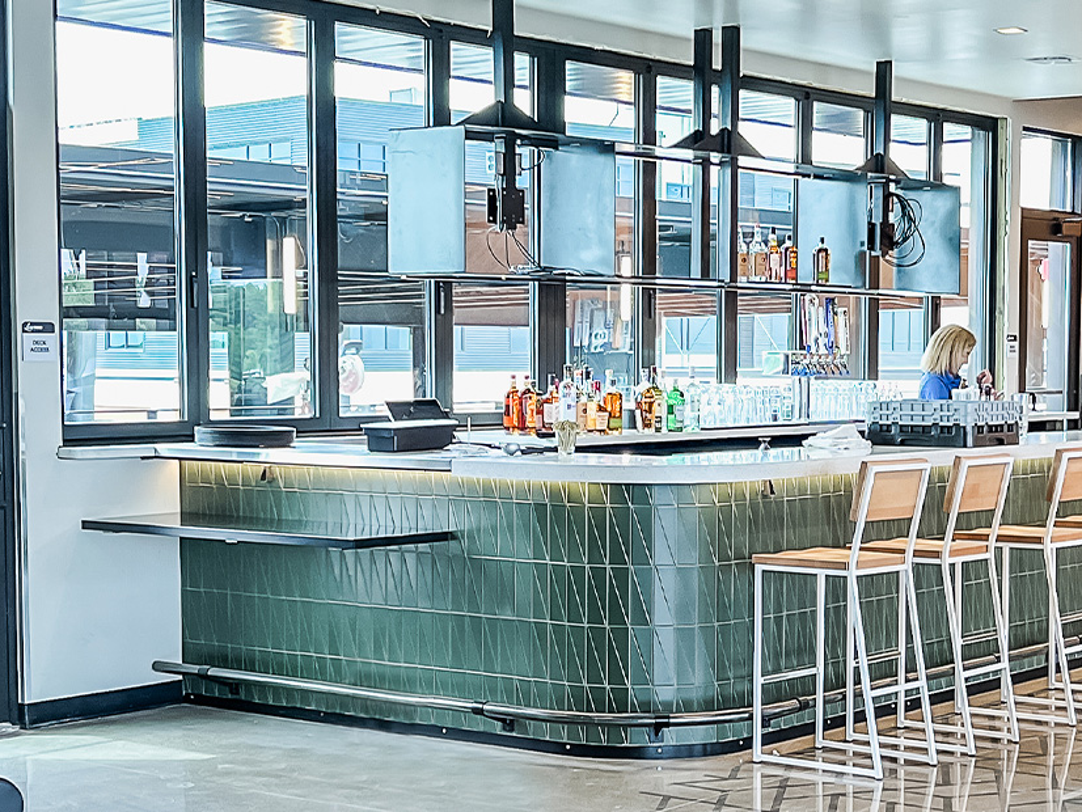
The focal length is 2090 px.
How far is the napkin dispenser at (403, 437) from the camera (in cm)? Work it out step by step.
Opposite edges: (363, 433), (457, 429)
True span ≈ 30.0 cm
Apparent span = √((457 - 363)² + (433 - 429)²) = 94 px
Distance = focal length × true span / apparent span = 2090 × 30.0 / 94 = 667.0 cm
